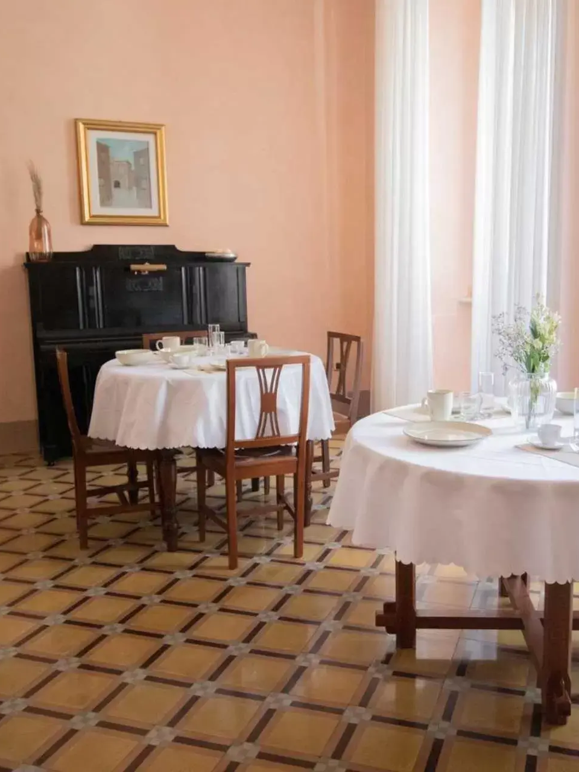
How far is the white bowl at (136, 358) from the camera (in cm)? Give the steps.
Endpoints: (116, 358), (156, 356)
Actual size ~ 22.4 cm
Size in the image = sqrt((156 - 116)**2 + (358 - 356)**2) = 40 px
Focal length ~ 700 px
Distance = focal length * actual size / size in the image = 700 * 22.4 / 40 = 392.0 cm
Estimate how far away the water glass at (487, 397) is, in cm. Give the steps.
Endpoints: (486, 371), (487, 416)
Actual size ~ 17.0 cm
Size in the image = sqrt((487 - 486)**2 + (416 - 371)**2) = 45 px
Distance = focal length * actual size / size in the image = 700 * 17.0 / 45 = 264.4 cm
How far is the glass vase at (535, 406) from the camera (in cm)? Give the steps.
Endpoints: (532, 375), (532, 431)
Actual size ~ 18.7 cm
Size in the image = 431 - 375 = 56 px
Distance = focal length * actual size / size in the image = 700 * 18.7 / 56 = 233.8 cm
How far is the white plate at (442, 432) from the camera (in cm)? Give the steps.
Endpoints: (403, 432), (491, 432)
Actual size ~ 28.0 cm
Size in the image = 491 - 403 = 88 px
Distance = focal length * actual size / size in the image = 700 * 28.0 / 88 = 222.7 cm
